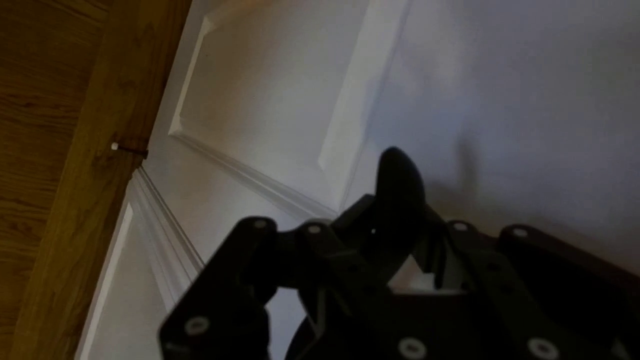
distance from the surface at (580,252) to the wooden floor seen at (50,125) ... 102.7 centimeters
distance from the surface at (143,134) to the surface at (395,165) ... 95.0 centimeters
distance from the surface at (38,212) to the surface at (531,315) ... 106.3 centimeters
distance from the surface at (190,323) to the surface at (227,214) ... 33.8 centimeters
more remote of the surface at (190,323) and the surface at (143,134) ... the surface at (143,134)
